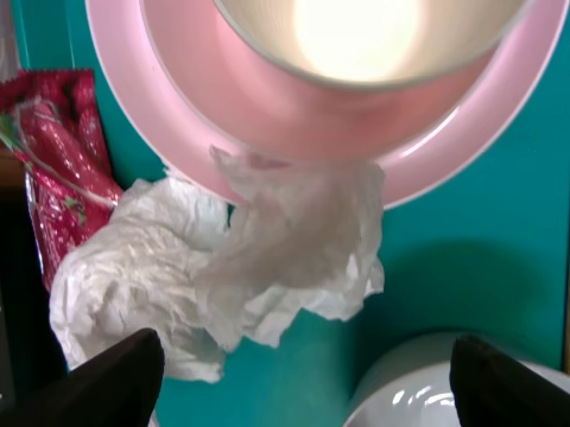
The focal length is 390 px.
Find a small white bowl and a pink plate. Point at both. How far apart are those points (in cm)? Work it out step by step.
Small white bowl: at (404, 395), depth ≈ 17.4 cm
Pink plate: at (301, 120), depth ≈ 16.1 cm
Offset across the image ≈ 13.0 cm
Depth offset = 17.4 − 16.1 = 1.3 cm
Distance = √(offset across the image² + depth offset²) = √(13.0² + 1.3²) = 13.1 cm
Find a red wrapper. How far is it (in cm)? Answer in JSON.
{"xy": [39, 107], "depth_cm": 16.4}
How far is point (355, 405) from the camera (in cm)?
16.6
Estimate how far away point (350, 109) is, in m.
0.163
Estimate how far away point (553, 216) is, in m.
0.166
